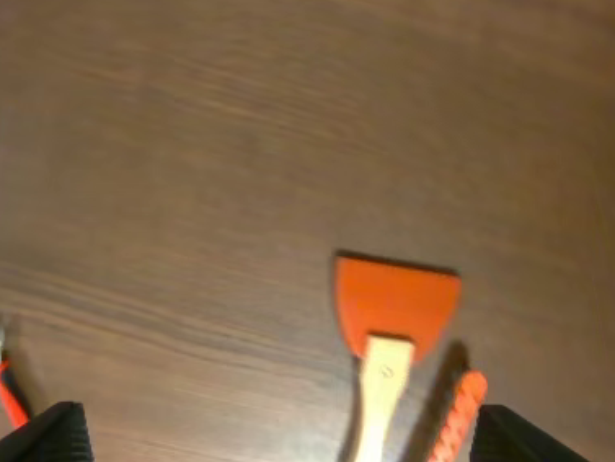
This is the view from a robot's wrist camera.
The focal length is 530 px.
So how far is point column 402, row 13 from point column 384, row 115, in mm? 74 mm.
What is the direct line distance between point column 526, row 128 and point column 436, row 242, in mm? 112 mm.
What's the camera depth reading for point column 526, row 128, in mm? 415 mm.
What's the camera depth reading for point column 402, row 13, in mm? 391 mm.
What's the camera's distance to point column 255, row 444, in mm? 394 mm.
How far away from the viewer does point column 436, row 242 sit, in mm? 408 mm.
